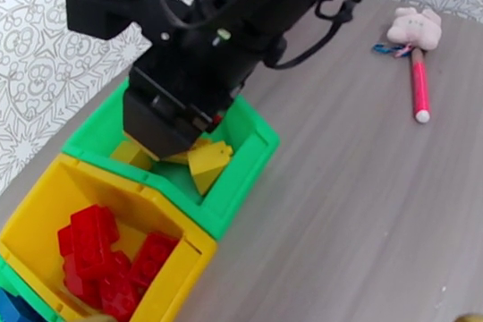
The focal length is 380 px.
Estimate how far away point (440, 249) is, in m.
0.291
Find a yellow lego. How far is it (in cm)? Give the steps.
Pixel: (209, 159)
Opposite edges: (193, 178), (220, 141)
Apparent size = sqrt((220 - 193)^2 + (178 - 141)^2) = 46 px
Physical size ≈ 4.5 cm
Distance = focal length * physical size / apparent size = 380 * 4.5 / 46 = 37.2 cm
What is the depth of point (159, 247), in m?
0.304
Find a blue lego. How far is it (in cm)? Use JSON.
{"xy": [18, 316], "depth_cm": 23.4}
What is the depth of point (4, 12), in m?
0.363
